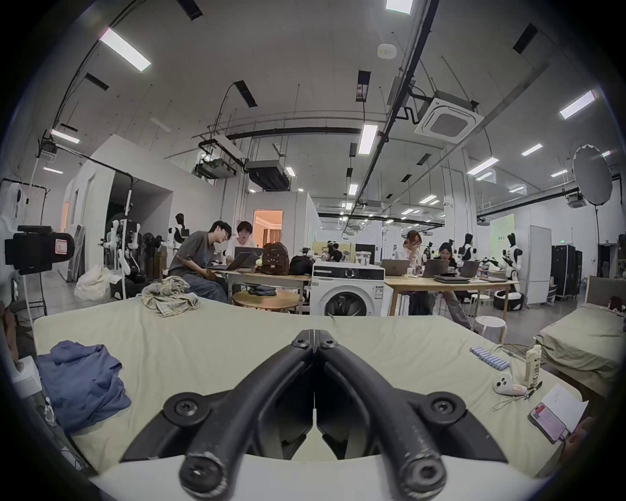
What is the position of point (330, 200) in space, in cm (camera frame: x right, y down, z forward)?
(69.9, -197.4, 706.5)

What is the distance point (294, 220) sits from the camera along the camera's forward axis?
6.265m

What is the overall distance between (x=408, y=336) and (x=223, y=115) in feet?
18.742

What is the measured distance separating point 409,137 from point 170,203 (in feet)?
22.323

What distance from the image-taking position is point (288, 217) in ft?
20.527

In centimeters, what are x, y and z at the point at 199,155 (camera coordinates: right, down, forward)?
(-355.8, -297.3, 460.1)

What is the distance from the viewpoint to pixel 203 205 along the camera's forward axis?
5077 mm

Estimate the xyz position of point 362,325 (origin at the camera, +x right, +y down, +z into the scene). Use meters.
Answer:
(0.265, 0.394, 0.914)

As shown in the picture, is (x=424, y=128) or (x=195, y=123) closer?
(x=424, y=128)

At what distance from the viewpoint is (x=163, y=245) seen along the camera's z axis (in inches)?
132.15

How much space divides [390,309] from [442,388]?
1138mm

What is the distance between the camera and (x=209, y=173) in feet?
16.436

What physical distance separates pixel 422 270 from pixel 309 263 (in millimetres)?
1290

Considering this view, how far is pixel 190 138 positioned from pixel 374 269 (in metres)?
5.992

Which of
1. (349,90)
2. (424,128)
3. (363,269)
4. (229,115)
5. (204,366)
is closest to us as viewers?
(204,366)

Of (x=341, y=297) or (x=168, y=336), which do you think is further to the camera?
(x=341, y=297)

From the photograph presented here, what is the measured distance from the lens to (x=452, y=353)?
52.8 centimetres

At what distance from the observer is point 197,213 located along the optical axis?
4865 mm

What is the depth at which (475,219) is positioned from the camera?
4485 millimetres

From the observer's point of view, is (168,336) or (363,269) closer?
(168,336)

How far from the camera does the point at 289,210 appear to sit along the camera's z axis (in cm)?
625.4

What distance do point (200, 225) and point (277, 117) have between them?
149.05 inches

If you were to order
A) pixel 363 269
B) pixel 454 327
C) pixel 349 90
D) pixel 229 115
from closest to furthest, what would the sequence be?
pixel 454 327
pixel 363 269
pixel 349 90
pixel 229 115
